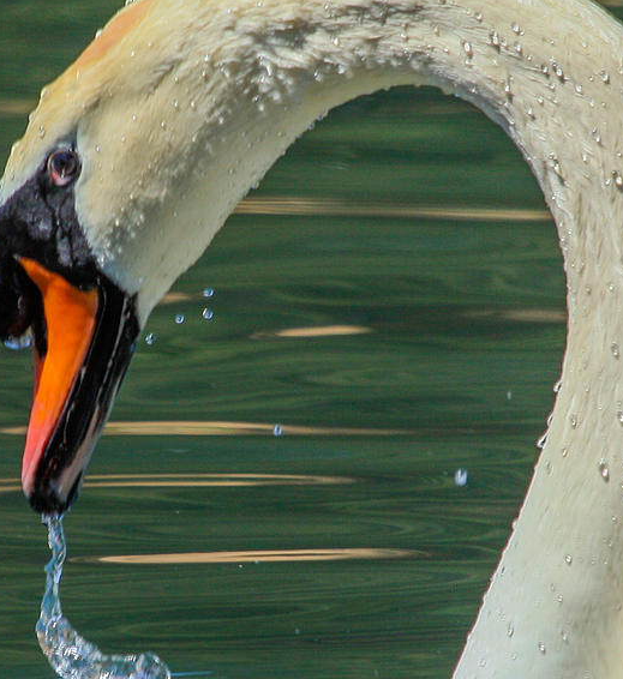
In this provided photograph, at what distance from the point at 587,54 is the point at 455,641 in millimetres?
2869

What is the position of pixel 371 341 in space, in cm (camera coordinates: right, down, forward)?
(17, 1, 1399)

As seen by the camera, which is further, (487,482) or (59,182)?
(487,482)

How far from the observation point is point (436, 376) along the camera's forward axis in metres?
13.4

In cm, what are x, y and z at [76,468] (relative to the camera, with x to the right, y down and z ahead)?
(-40, 22, 854)

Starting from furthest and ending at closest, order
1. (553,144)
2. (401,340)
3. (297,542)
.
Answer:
1. (401,340)
2. (297,542)
3. (553,144)

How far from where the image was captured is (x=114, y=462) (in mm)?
12420

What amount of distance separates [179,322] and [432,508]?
107 inches

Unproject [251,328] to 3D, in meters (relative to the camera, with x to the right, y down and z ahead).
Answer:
(-0.17, -0.03, 14.22)

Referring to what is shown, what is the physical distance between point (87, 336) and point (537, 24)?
1.04m

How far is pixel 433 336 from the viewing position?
14.0 meters

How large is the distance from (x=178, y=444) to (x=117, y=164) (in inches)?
178

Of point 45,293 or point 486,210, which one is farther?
point 486,210

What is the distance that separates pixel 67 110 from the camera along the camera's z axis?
8062 millimetres

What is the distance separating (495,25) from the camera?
787cm

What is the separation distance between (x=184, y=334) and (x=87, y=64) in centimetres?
617

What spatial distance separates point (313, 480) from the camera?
39.5ft

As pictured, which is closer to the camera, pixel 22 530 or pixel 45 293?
pixel 45 293

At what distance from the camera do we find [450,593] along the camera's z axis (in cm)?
1090

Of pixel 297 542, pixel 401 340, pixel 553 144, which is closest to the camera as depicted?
pixel 553 144

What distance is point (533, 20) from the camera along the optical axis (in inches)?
309

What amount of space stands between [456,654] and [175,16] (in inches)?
107

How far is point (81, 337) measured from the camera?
8.41 metres
